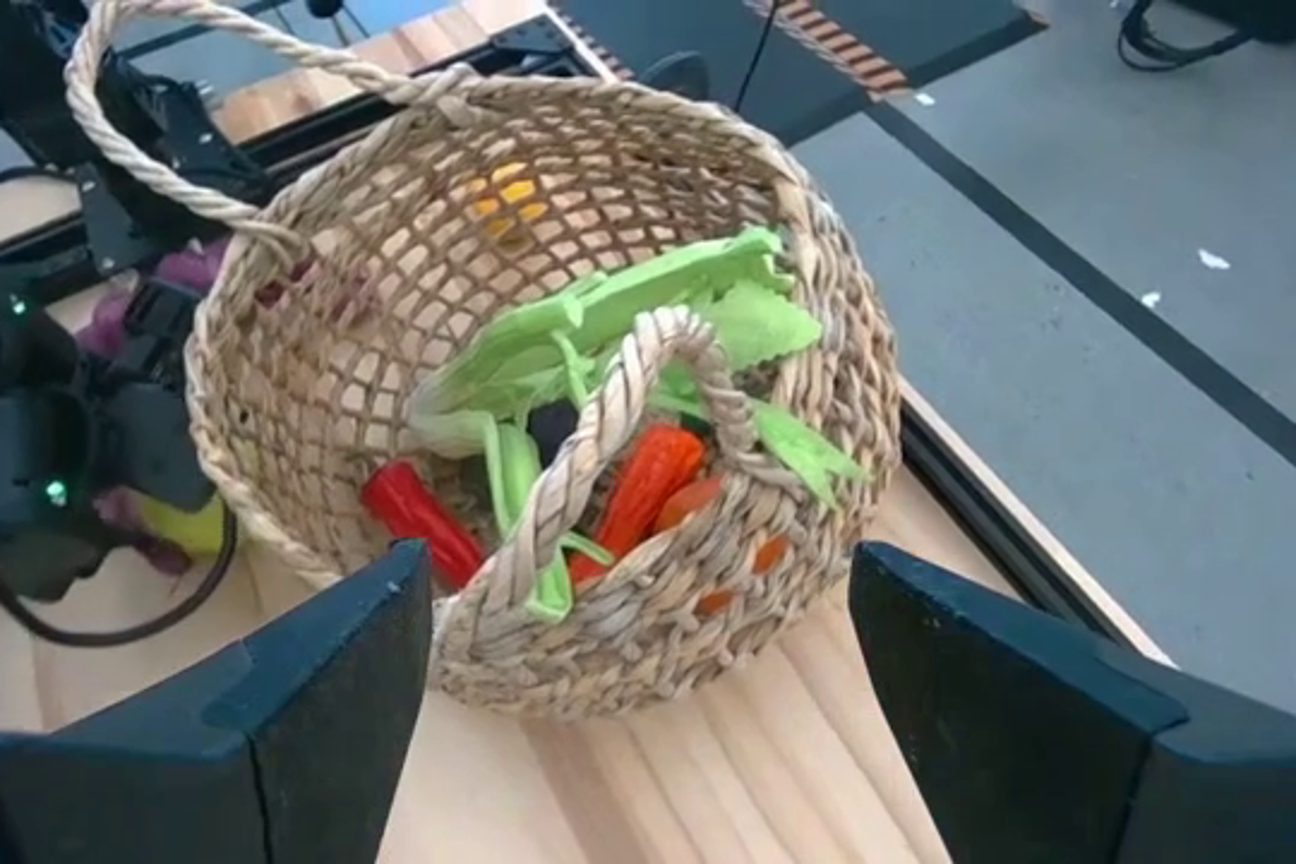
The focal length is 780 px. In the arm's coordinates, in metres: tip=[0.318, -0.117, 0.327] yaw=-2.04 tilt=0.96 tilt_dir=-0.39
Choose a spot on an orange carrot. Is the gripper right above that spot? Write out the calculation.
Orange carrot: pixel (663, 464)
Where the gripper would land: (675, 847)
Gap right in the picture: about 0.006 m
Gap up in the picture: about 0.151 m
Picture right, in the arm's axes = (cos(yaw), sin(yaw)) = (cos(-2.04), sin(-2.04)) = (-0.452, -0.892)
Picture up, in the arm's axes = (-sin(yaw), cos(yaw)) = (0.892, -0.452)
Move = gap right * picture right + gap up * picture up = 0.006 * (-0.452, -0.892) + 0.151 * (0.892, -0.452) = (0.132, -0.074) m
New position = tip + move = (0.318, -0.117) + (0.132, -0.074) = (0.450, -0.191) m
Distance to move = sqrt(0.132^2 + (-0.074)^2) = 0.151 m
Lined up (within 0.02 m)? 0.151 >= 0.02, so no
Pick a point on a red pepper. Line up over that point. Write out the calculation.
Red pepper: pixel (402, 502)
Where the gripper would land: (675, 847)
Gap right in the picture: about -0.145 m
Gap up in the picture: about 0.175 m
Picture right, in the arm's axes = (cos(yaw), sin(yaw)) = (cos(-2.04), sin(-2.04)) = (-0.452, -0.892)
Picture up, in the arm's axes = (-sin(yaw), cos(yaw)) = (0.892, -0.452)
Move = gap right * picture right + gap up * picture up = -0.145 * (-0.452, -0.892) + 0.175 * (0.892, -0.452) = (0.222, 0.050) m
New position = tip + move = (0.318, -0.117) + (0.222, 0.050) = (0.540, -0.067) m
Distance to move = sqrt(0.222^2 + 0.050^2) = 0.228 m
Lined up before the move (within 0.02 m)? 0.228 >= 0.02, so no
